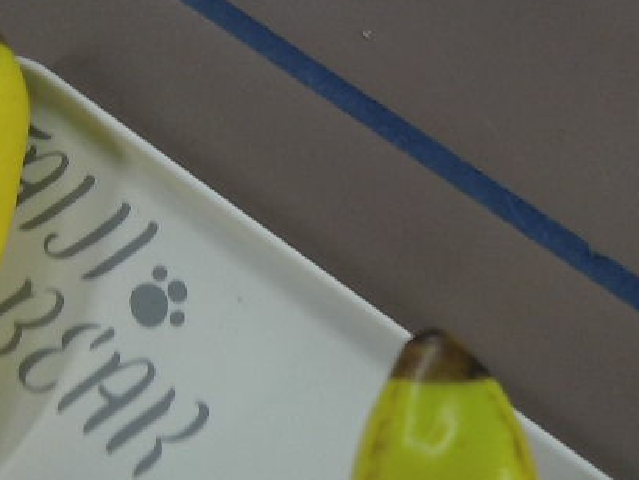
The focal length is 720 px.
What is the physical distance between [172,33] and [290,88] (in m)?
0.049

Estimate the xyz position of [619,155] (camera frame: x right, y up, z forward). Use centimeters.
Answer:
(10.4, 3.0, 24.5)

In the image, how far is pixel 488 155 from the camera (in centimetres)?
24.9

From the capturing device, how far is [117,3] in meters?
0.274

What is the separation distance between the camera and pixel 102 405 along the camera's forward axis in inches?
9.48

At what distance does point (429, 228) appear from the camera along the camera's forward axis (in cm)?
24.6

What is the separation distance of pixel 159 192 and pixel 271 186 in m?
0.038

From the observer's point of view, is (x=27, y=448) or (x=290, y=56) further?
(x=290, y=56)

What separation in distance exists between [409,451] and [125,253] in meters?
0.150

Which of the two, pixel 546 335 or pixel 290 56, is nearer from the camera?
pixel 546 335

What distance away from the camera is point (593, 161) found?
0.805ft

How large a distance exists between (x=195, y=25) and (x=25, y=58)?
0.195 feet

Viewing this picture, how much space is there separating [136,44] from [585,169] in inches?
6.62

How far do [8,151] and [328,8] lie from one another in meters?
0.120

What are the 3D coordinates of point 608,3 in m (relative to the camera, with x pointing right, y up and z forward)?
(0.106, 0.087, 0.257)

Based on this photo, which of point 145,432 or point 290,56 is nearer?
point 145,432

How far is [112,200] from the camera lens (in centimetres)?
25.5

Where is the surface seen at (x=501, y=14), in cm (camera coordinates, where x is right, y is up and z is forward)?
(6.7, 8.3, 26.0)

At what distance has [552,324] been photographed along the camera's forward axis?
235 mm

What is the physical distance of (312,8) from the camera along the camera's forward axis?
0.267 metres

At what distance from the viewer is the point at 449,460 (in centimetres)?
12.6
